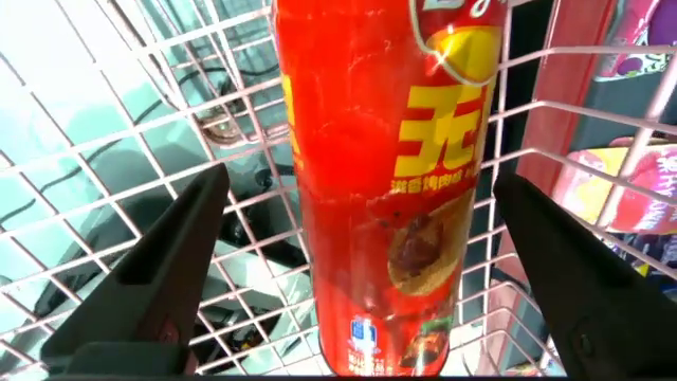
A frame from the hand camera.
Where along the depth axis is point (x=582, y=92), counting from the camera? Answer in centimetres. It's 25.6 cm away.
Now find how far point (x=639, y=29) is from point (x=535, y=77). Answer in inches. I'd say 2.7 in.
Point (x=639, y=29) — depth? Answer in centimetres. Around 21.9 cm.
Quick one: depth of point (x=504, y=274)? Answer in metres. 0.432 m, roughly.
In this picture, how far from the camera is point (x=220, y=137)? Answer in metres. That's 0.576 m.
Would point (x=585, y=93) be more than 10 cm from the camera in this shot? yes
